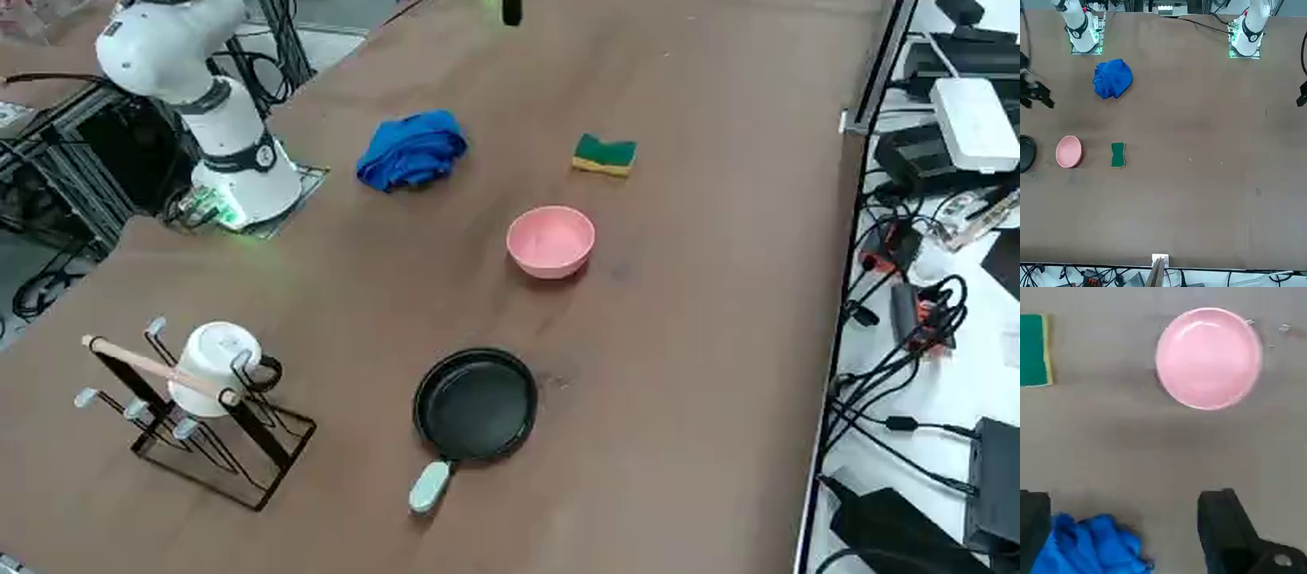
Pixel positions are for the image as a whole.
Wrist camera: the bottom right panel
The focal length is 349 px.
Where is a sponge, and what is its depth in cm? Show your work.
Location: (1024, 350)
Edge pixels: (1021, 314), (1026, 386)
Span in pixels = √((1026 − 1021)² + (386 − 314)²) = 72 px
Real span ≈ 10.1 cm
Distance from the camera = focal length × real span / span in pixels = 349 × 10.1 / 72 = 49.0 cm
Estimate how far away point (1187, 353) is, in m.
0.496
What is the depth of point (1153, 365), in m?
0.513
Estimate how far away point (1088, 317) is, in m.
0.502
